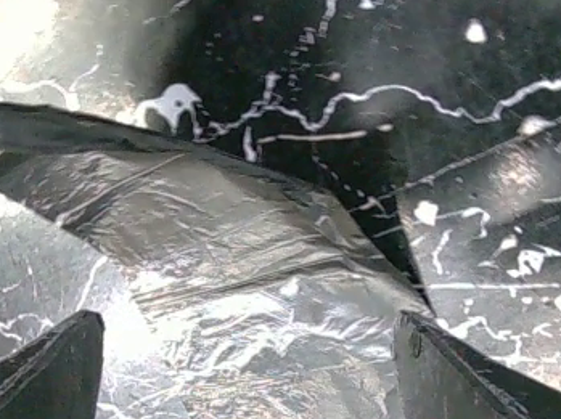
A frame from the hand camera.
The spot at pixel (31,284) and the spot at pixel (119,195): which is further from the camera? the spot at pixel (31,284)
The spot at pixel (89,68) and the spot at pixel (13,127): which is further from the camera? the spot at pixel (89,68)
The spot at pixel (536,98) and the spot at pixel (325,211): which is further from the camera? the spot at pixel (325,211)
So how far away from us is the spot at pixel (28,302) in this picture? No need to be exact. 293 mm
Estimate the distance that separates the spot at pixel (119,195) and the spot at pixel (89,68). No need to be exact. 48 mm
